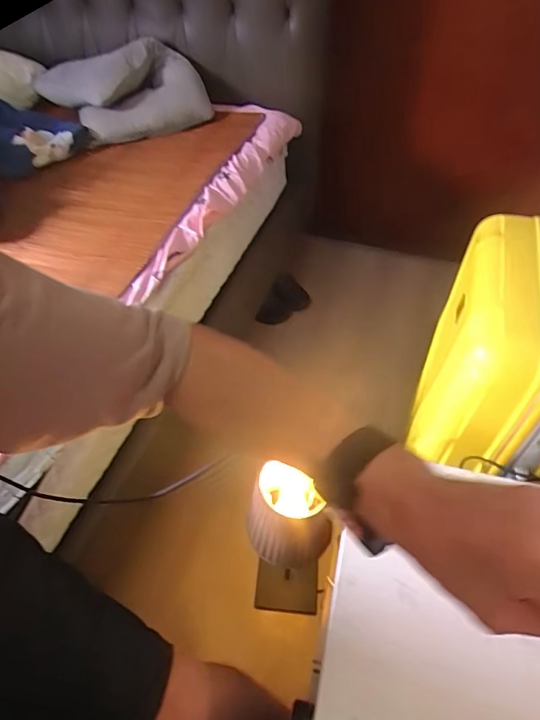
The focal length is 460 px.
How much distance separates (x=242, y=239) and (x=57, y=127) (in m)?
0.548

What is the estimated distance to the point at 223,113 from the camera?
4.065ft

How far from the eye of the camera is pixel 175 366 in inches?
13.49

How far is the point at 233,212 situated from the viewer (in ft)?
3.422

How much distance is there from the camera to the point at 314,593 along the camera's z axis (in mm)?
978

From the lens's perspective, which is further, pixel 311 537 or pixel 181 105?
pixel 181 105

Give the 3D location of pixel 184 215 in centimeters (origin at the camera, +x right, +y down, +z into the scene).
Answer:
(-18.1, -30.6, 96.7)

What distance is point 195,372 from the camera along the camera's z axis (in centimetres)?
34.4

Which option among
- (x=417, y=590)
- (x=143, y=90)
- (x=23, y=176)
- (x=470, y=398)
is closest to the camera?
(x=417, y=590)

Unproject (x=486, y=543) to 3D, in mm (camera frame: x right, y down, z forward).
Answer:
(110, 93, 233)

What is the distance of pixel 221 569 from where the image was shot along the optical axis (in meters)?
1.030

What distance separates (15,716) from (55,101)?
1.333m

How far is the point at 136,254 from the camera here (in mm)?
930

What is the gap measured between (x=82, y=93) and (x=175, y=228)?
0.558 m

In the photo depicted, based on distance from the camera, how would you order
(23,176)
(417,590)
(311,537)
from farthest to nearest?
(23,176) > (311,537) > (417,590)

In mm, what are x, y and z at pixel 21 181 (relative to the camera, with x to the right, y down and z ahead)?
(-567, -407, 1048)

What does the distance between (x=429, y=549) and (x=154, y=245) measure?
2.668 ft

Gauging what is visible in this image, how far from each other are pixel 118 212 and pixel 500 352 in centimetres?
80.0

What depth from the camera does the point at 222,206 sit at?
1029 millimetres

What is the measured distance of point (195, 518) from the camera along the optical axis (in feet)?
3.388

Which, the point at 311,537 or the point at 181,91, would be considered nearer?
the point at 311,537

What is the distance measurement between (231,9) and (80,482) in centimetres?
130.5

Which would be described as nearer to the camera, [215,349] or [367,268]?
[215,349]
